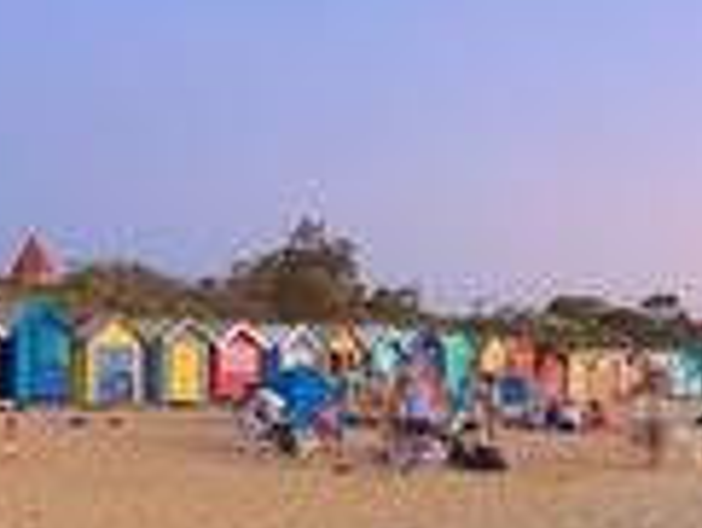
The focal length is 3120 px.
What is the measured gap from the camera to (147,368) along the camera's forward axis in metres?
46.8

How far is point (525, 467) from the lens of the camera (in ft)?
99.6

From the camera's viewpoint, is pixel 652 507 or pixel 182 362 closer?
pixel 652 507

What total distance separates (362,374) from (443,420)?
920 centimetres

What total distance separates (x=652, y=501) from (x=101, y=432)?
11.6 m

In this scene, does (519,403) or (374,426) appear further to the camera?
(519,403)

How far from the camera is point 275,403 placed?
31921 mm

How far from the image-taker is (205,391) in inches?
1896

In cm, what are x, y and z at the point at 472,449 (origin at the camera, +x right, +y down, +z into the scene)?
(109, 170, 2913)

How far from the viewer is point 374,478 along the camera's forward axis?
85.9 feet

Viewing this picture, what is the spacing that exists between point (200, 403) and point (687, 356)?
1385 inches

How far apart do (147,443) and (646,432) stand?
5.55 meters

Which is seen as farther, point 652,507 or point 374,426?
point 374,426

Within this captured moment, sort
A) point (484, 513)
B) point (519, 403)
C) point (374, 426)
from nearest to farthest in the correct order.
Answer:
point (484, 513), point (374, 426), point (519, 403)

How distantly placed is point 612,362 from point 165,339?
2571cm

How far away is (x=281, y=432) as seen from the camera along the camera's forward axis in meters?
30.8

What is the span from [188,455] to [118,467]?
2.95 m

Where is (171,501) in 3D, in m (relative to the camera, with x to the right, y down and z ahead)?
(-1.24, 1.66, 21.83)

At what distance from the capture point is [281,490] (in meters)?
23.8

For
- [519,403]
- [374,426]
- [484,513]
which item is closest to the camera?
[484,513]

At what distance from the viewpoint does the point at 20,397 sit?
4372 cm

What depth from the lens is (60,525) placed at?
61.8ft

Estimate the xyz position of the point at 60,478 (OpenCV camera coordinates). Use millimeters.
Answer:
(-2248, 1683, 24417)
